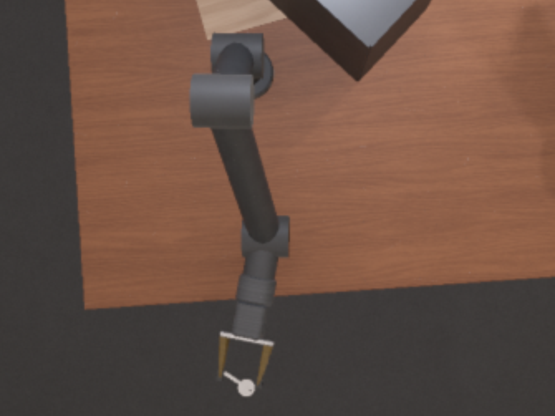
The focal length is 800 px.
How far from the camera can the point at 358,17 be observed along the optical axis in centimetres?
113.3

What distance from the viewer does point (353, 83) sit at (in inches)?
57.64

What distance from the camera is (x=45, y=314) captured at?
244.3 centimetres

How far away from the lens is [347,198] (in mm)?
1466

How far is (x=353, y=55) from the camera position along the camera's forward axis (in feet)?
4.170

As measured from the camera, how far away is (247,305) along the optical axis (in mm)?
1362

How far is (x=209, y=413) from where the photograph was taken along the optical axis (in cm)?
242.3

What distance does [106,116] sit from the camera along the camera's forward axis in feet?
4.875

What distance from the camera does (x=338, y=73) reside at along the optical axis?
146.5cm
